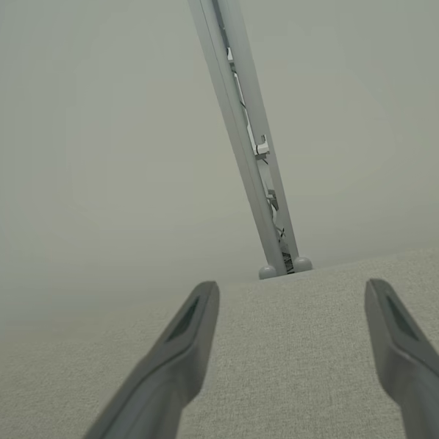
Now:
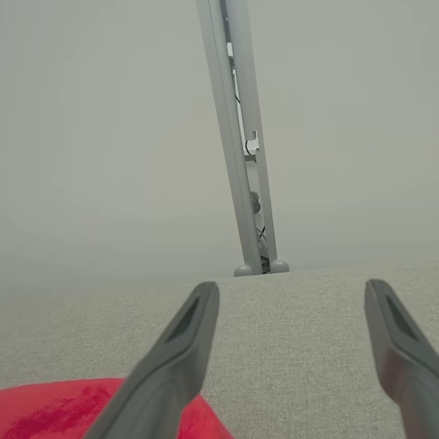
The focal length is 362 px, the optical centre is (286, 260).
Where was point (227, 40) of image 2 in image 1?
[226, 46]
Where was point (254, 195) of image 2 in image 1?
[270, 193]
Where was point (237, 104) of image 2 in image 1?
[243, 108]
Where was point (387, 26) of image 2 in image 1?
[383, 12]
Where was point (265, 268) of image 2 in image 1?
[289, 266]
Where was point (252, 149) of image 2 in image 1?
[261, 148]
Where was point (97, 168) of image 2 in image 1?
[119, 187]
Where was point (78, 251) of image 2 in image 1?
[111, 268]
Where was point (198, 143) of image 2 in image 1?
[210, 152]
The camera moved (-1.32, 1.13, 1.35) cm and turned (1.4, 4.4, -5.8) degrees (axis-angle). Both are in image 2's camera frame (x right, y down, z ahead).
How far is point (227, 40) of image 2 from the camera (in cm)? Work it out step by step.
Same point in image 1: (226, 46)
Lens distortion: small
Without the rotation = (226, 46) rotated by (-1.4, -4.4, 5.8) degrees = (220, 49)
Parallax in y = 49 - 40 = 9 px, too small to triangulate
Depth ≈ 59.7 cm
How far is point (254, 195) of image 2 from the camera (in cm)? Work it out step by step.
Same point in image 1: (270, 193)
Lens distortion: small
Without the rotation = (270, 193) rotated by (-1.4, -4.4, 5.8) degrees = (249, 199)
Parallax in x = 249 - 254 = -5 px, too small to triangulate
Depth ≈ 71.9 cm
